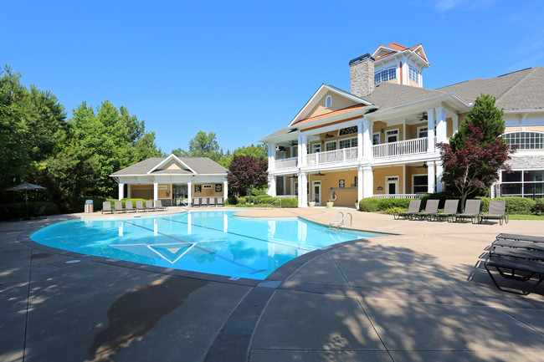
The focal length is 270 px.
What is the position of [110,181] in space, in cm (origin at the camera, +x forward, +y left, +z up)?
(3362, 1989, -10)

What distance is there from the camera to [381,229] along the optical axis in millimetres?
10398

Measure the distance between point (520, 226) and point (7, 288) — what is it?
14691mm

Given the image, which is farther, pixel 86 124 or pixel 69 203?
pixel 86 124

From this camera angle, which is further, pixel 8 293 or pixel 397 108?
pixel 397 108

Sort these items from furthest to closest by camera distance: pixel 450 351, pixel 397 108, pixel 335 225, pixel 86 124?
1. pixel 86 124
2. pixel 397 108
3. pixel 335 225
4. pixel 450 351

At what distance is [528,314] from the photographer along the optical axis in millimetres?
3361

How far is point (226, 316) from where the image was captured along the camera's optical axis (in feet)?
11.0

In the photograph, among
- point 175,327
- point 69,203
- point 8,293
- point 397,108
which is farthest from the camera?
point 69,203

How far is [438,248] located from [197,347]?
260 inches

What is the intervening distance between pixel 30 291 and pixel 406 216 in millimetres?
14850

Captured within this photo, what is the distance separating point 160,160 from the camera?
35031mm

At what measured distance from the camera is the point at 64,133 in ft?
82.1

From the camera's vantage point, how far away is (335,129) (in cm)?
2255

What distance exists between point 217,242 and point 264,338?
8245mm

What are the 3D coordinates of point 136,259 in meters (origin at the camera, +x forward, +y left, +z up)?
(8.09, 4.02, -2.33)

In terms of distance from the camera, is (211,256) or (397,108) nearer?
(211,256)

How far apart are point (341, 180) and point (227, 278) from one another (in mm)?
21699

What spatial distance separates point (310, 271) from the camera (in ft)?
17.1

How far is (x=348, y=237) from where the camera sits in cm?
1064

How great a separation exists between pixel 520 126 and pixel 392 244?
15667 millimetres

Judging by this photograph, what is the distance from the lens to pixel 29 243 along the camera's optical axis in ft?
27.9

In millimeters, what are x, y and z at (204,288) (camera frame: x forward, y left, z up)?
(4359, 1073, -1706)
